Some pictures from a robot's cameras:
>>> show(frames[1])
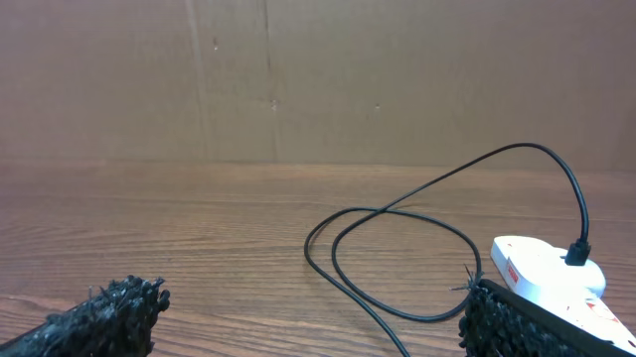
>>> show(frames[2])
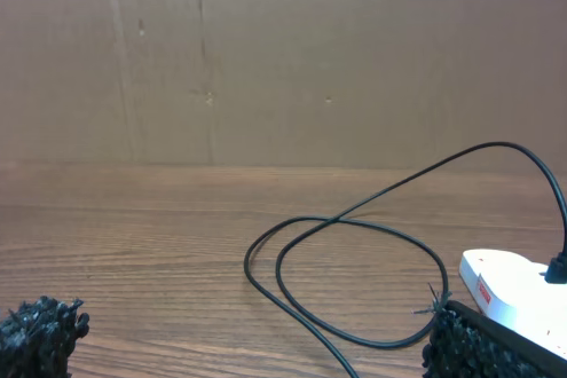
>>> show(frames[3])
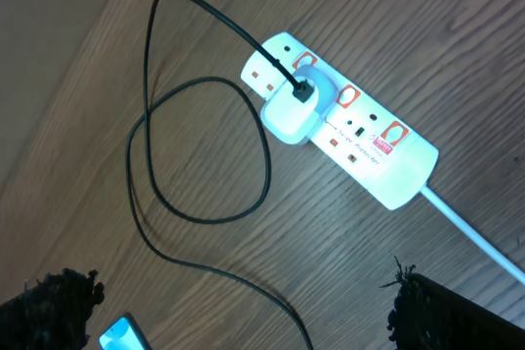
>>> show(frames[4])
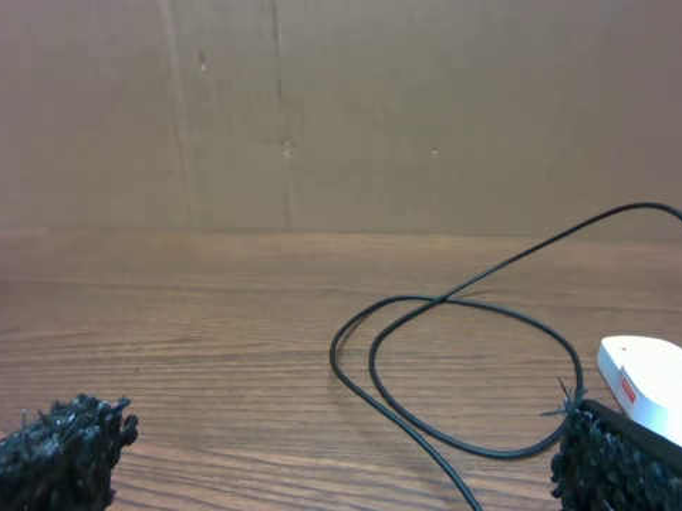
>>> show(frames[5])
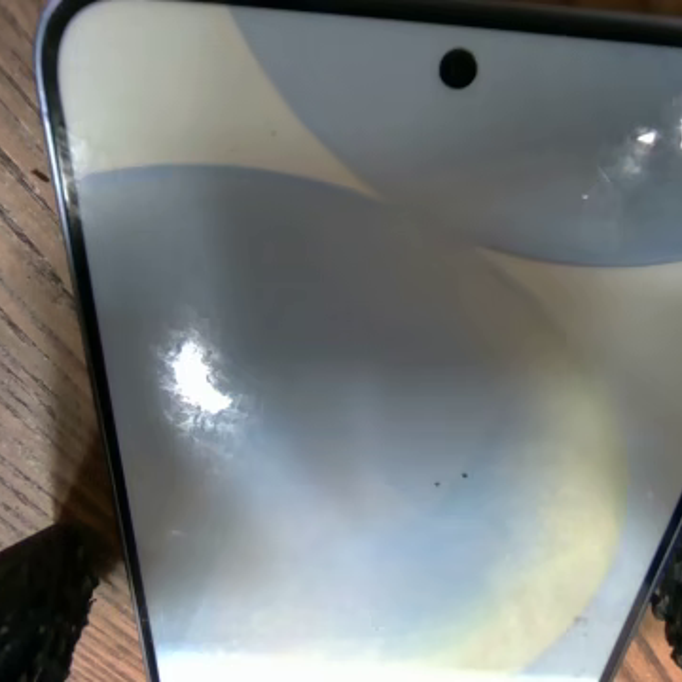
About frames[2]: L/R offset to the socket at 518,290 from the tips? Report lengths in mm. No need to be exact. right by 197mm
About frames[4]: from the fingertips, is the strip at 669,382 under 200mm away no
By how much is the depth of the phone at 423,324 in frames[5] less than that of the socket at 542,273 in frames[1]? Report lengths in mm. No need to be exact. 210mm
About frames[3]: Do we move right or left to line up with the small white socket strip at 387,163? right
